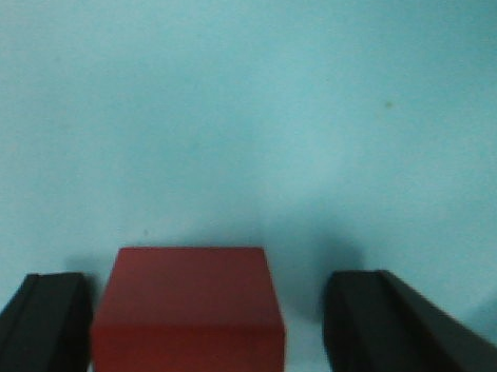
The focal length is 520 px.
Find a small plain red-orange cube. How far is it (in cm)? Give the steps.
Location: (186, 345)
Edges: (92, 342), (285, 342)
Apparent size = 285 - 92 = 193 px
Physical size ≈ 3.5 cm
Distance from the camera = focal length * physical size / apparent size = 520 * 3.5 / 193 = 9.4 cm
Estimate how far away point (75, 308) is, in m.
0.110
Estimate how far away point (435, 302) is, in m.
0.138
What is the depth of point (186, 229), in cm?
13.1
